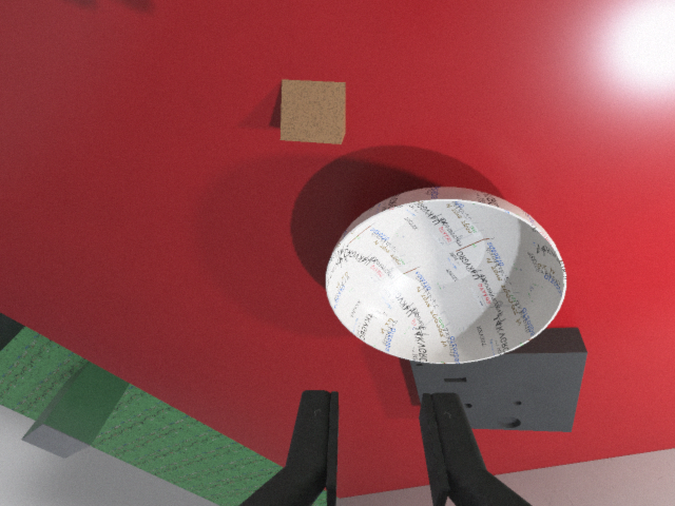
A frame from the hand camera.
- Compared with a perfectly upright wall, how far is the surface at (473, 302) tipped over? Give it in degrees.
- 56°
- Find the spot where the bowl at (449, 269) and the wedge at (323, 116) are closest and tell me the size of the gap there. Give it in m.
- 0.07m
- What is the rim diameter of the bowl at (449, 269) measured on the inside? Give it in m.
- 0.23m
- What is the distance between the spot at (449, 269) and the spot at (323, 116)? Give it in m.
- 0.24m
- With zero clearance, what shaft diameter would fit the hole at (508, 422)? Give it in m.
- 0.04m
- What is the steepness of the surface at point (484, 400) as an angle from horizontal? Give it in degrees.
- 0°
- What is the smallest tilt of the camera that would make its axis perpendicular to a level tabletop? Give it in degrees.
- 42°
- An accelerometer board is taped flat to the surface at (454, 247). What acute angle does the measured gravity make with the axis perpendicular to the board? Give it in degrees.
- 0°
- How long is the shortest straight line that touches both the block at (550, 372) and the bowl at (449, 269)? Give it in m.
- 0.04m
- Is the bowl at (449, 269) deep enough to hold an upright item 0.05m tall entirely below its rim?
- yes
